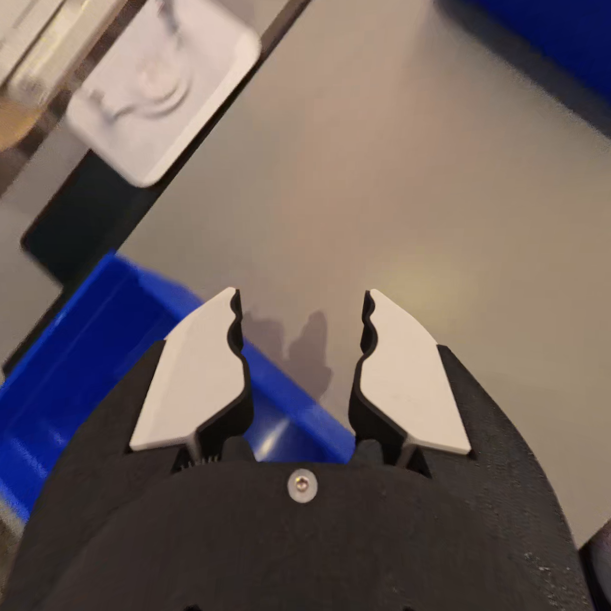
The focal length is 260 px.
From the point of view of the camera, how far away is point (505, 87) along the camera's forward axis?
0.27 metres

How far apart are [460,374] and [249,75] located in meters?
0.39

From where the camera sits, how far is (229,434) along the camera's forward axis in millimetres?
70

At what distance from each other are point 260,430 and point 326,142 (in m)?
0.33

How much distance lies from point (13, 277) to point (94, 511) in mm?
447

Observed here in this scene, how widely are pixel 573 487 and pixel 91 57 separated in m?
0.73

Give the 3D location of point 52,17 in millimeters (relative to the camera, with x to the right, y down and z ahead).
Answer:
(-166, -190, 169)

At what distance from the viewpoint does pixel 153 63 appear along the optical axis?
1.010 ft

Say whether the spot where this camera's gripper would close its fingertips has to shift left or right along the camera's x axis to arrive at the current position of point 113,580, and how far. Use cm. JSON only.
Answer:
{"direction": "left", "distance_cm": 2.8}

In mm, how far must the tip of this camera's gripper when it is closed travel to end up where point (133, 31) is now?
429

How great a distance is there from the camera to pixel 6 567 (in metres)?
1.17

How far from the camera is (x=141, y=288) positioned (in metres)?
0.25

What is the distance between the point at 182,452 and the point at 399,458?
0.05 metres

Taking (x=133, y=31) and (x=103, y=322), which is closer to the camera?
(x=103, y=322)

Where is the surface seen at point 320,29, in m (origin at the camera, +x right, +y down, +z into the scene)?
(0.017, -0.319, 0.296)

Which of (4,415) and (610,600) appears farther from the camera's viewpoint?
(610,600)

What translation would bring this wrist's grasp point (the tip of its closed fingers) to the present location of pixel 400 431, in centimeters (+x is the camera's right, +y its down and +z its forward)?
(2.4, 3.9, -8.1)

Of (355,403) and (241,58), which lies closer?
(355,403)

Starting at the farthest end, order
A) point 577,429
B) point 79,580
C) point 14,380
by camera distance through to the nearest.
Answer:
point 577,429
point 14,380
point 79,580

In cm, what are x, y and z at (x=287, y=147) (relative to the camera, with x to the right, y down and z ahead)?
(-2.0, -18.2, 29.5)

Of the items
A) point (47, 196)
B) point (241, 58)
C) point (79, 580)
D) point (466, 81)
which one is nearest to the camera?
point (79, 580)

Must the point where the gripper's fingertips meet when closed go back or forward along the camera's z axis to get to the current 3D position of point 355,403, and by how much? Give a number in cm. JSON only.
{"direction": "back", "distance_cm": 7.2}

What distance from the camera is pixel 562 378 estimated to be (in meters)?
0.25

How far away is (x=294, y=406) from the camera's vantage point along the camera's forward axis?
0.644ft

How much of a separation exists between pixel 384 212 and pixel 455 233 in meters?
0.08

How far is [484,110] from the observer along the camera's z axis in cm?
27.0

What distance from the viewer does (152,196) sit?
0.31 m
